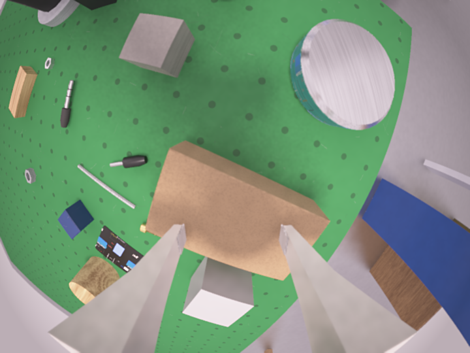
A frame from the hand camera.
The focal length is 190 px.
How much more must the gripper move forward for its fingers to be level with the card, in inches? 1.8 in
How much more must the gripper move forward for its fingers to be level with pixel column 190, row 78, in inches? 1.6 in
How much more must the gripper move forward for its fingers to be level with the block at column 75, row 219, in inches? 0.9 in
How much more must the gripper move forward for its fingers to be level with the cube at column 158, row 44, in inches? 0.2 in
How much more must the gripper move forward for its fingers to be level with the plug at column 131, row 161, in inches? 1.3 in
For the fingers to point straight at the cube at column 219, row 293, how much horizontal and vertical travel is needed, in inches? 0.5 in left / 2.4 in down
